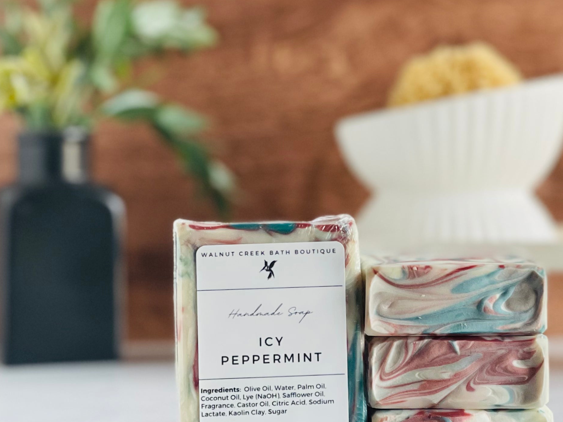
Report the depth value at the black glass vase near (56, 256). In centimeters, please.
86.5

